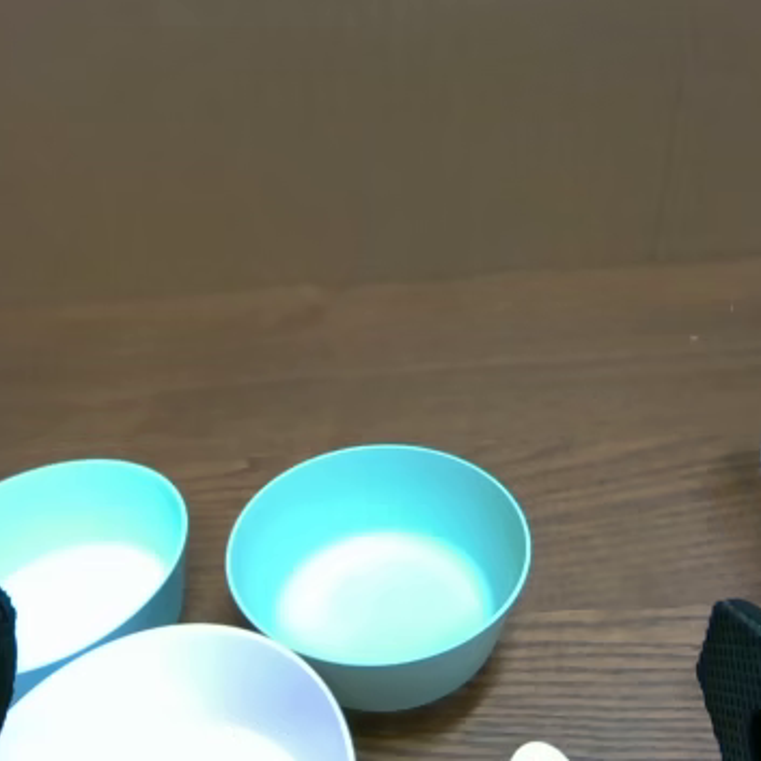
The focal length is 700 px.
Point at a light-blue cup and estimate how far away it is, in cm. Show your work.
Position in the image: (378, 544)
Edges: (285, 472), (489, 655)
Span in the image = sqrt((489 - 285)^2 + (655 - 472)^2) = 274 px
Real span ≈ 11.7 cm
Depth = focal length * real span / span in the image = 700 * 11.7 / 274 = 29.9 cm
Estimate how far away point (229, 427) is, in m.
0.438
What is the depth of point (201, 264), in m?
0.607
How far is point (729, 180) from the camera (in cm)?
56.7
